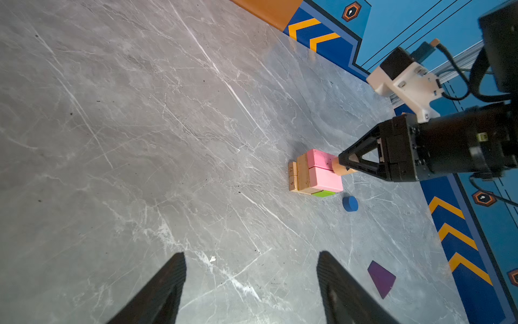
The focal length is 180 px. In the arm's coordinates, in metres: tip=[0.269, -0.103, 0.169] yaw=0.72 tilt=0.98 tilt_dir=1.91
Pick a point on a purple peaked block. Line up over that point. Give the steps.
Purple peaked block: at (384, 279)
Going straight down, the gripper lands at: (187, 254)
Offset right in the picture ≈ 0.362 m
Offset up in the picture ≈ -0.049 m
Picture right, in the arm's axes = (cos(yaw), sin(yaw)) = (cos(0.72), sin(0.72)) = (0.752, 0.659)
Picture up, in the arm's axes = (-sin(yaw), cos(yaw)) = (-0.659, 0.752)
Move = offset right * picture right + offset up * picture up = 0.362 * (0.752, 0.659) + (-0.049) * (-0.659, 0.752) = (0.305, 0.202) m
New position = tip + move = (0.269, -0.103) + (0.305, 0.202) = (0.574, 0.099) m
Length of the move = sqrt(0.305^2 + 0.202^2) = 0.366 m
Lined up to begin with (within 0.02 m)? 0.366 >= 0.02, so no
